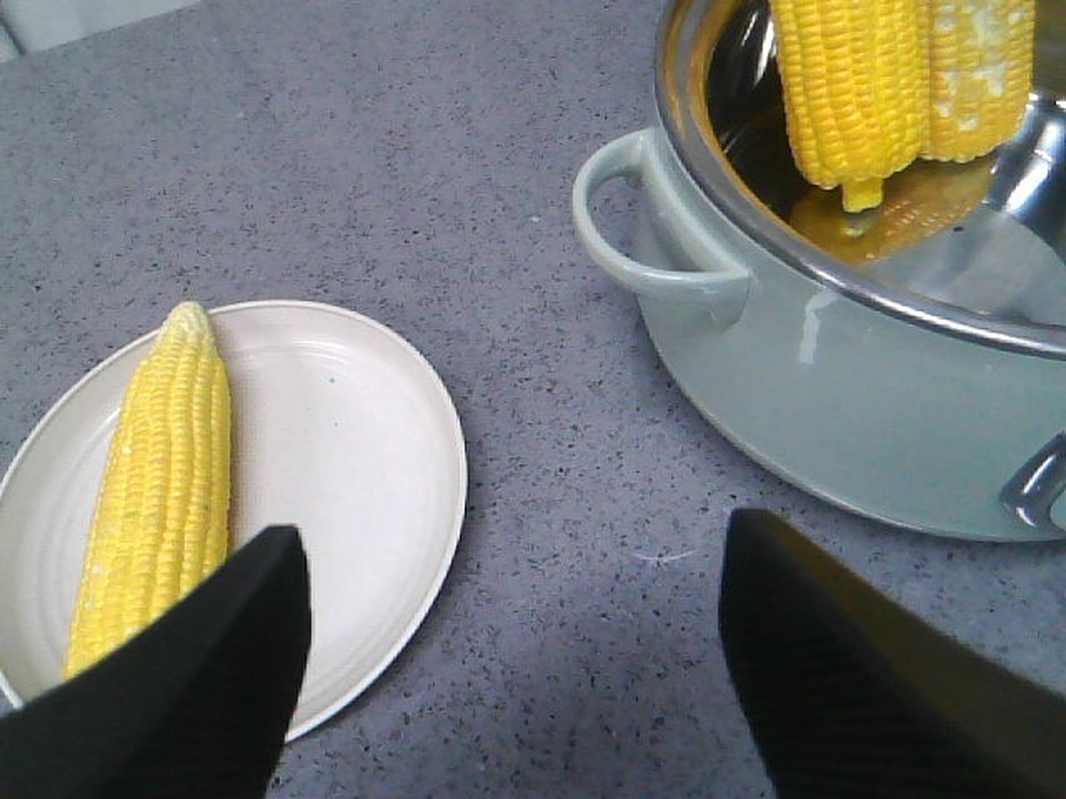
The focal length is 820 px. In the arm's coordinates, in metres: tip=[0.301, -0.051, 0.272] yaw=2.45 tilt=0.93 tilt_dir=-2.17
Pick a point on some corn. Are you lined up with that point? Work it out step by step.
Corn: at (160, 525)
Where the gripper would land, going straight down: (573, 747)
Offset right in the image ≈ -0.146 m
Offset up in the image ≈ 0.073 m
Image right, in the arm's axes = (cos(yaw), sin(yaw)) = (cos(2.45), sin(2.45)) = (-0.770, 0.638)
Image up, in the arm's axes = (-sin(yaw), cos(yaw)) = (-0.638, -0.770)
Move = offset right × image right + offset up × image up = -0.146 × (-0.770, 0.638) + 0.073 × (-0.638, -0.770) = (0.066, -0.149) m
New position = tip + move = (0.301, -0.051) + (0.066, -0.149) = (0.367, -0.200) m
Distance to move = √(0.066² + (-0.149)²) = 0.163 m
Lined up (within 0.02 m)? 0.163 ≥ 0.02, so no
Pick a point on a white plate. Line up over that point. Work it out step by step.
White plate: at (350, 453)
Where the gripper would land, going straight down: (573, 747)
Offset right in the image ≈ -0.092 m
Offset up in the image ≈ 0.117 m
Image right, in the arm's axes = (cos(yaw), sin(yaw)) = (cos(2.45), sin(2.45)) = (-0.770, 0.638)
Image up, in the arm's axes = (-sin(yaw), cos(yaw)) = (-0.638, -0.770)
Move = offset right × image right + offset up × image up = -0.092 × (-0.770, 0.638) + 0.117 × (-0.638, -0.770) = (-0.004, -0.149) m
New position = tip + move = (0.301, -0.051) + (-0.004, -0.149) = (0.297, -0.200) m
Distance to move = √((-0.004)² + (-0.149)²) = 0.149 m
Lined up already (within 0.02 m)? 0.149 ≥ 0.02, so no
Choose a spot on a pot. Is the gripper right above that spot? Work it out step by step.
Pot: at (886, 370)
Where the gripper would land, going straight down: (573, 747)
Offset right in the image ≈ 0.097 m
Offset up in the image ≈ 0.083 m
Image right, in the arm's axes = (cos(yaw), sin(yaw)) = (cos(2.45), sin(2.45)) = (-0.770, 0.638)
Image up, in the arm's axes = (-sin(yaw), cos(yaw)) = (-0.638, -0.770)
Move = offset right × image right + offset up × image up = 0.097 × (-0.770, 0.638) + 0.083 × (-0.638, -0.770) = (-0.128, -0.002) m
New position = tip + move = (0.301, -0.051) + (-0.128, -0.002) = (0.173, -0.053) m
Distance to move = √((-0.128)² + (-0.002)²) = 0.128 m
Lined up (within 0.02 m)? 0.128 ≥ 0.02, so no
